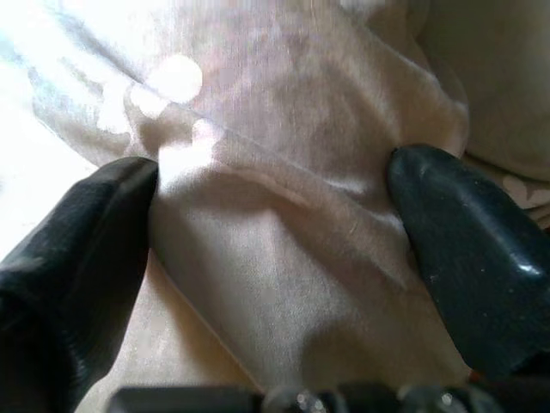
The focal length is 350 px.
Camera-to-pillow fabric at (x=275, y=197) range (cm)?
8.3 cm.
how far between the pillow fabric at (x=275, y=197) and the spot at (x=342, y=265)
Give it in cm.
They're about 2.3 cm apart.
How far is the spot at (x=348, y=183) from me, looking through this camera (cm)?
About 9.2 cm from the camera.
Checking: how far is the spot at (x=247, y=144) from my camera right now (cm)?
That's 8.3 cm.
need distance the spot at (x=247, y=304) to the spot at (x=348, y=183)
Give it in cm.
Roughly 4.1 cm.
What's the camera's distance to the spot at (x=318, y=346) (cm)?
About 8.0 cm from the camera.
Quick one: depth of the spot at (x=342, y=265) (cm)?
Roughly 8.3 cm.
